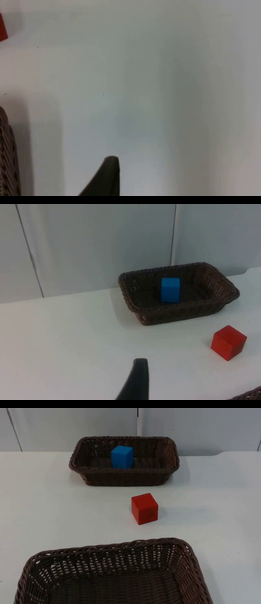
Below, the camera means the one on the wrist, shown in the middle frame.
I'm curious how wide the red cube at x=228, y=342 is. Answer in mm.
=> I'd say 74 millimetres.
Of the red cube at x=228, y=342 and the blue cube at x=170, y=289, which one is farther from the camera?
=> The blue cube is farther.
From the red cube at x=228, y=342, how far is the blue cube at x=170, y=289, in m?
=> Somewhere around 0.208 metres.
